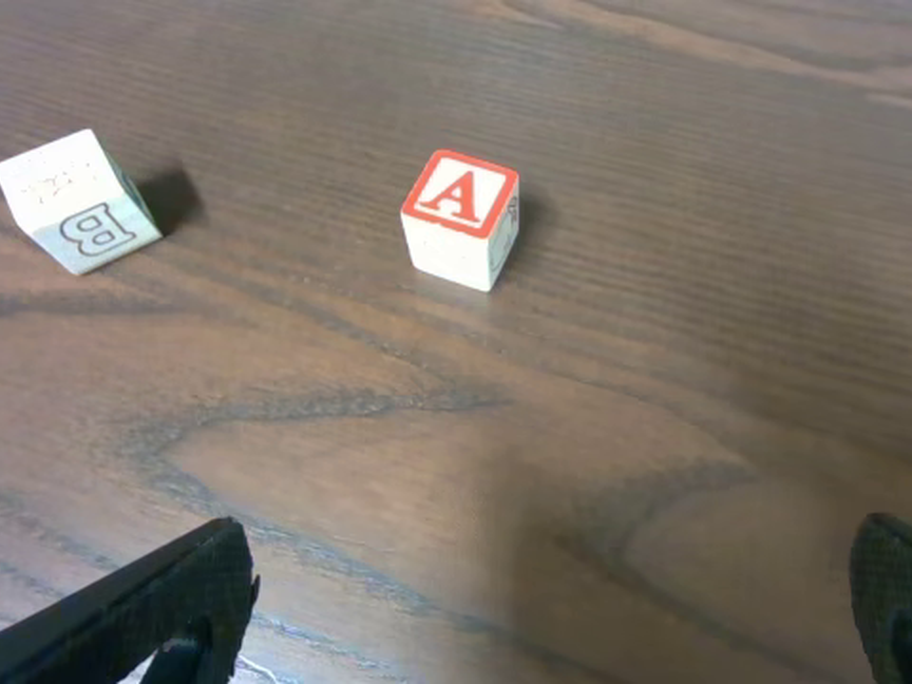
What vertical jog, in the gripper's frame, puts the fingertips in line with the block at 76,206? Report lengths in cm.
You'd move 2.9 centimeters up.
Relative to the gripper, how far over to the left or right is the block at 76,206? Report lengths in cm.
It comes to 14.7 centimeters left.
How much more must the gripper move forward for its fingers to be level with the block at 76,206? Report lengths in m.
That'd be 0.119 meters.
